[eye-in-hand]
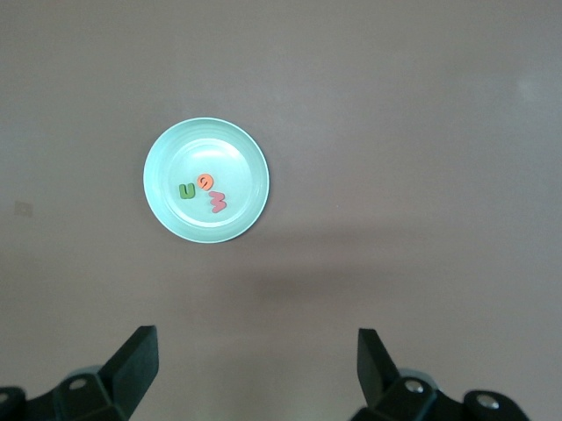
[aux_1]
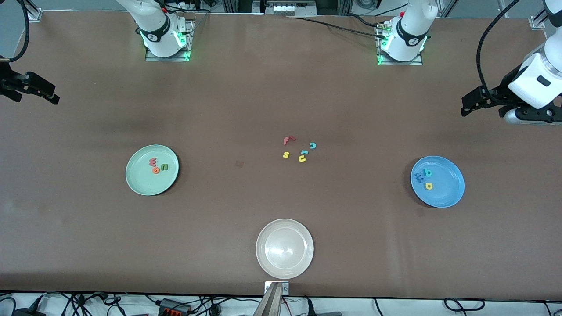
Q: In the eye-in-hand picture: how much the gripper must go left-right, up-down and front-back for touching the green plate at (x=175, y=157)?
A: left by 6.3 inches, up by 4.0 inches and forward by 15.9 inches
